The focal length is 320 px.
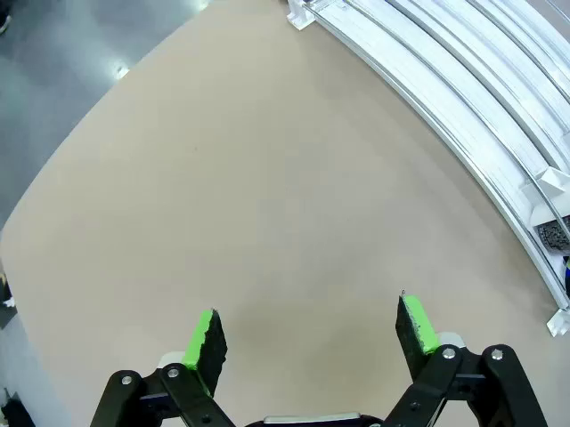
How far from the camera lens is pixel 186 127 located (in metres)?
0.282

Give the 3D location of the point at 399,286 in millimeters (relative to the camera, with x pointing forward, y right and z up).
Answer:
(229, 87, -53)

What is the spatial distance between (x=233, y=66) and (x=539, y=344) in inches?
14.69

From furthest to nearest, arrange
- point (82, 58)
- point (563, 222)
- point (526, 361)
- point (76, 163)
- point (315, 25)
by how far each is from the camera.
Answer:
point (82, 58) → point (76, 163) → point (315, 25) → point (526, 361) → point (563, 222)

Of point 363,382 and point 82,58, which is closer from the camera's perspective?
point 363,382

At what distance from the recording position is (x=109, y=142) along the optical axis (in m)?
0.302

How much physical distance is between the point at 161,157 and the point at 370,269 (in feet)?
0.687

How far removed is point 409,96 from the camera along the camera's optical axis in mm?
236

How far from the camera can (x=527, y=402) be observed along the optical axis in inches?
2.69

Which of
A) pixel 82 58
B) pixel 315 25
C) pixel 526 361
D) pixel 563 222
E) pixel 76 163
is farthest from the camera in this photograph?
pixel 82 58

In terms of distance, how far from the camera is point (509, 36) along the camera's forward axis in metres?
0.223

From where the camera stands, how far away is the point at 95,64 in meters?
1.506

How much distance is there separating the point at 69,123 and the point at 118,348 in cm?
172.5

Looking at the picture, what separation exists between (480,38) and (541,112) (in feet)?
0.290

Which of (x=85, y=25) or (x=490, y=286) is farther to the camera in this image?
(x=85, y=25)

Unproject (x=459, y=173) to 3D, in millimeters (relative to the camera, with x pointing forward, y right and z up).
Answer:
(228, 138, 35)

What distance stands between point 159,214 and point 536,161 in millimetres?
333

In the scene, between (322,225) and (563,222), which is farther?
(322,225)

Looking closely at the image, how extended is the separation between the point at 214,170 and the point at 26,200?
0.286 metres

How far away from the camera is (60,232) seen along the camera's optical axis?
0.306 m

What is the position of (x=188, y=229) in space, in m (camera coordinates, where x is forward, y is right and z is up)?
(0.270, -0.082, -0.011)

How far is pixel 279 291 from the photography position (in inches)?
9.74

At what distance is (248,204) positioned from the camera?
26.1cm
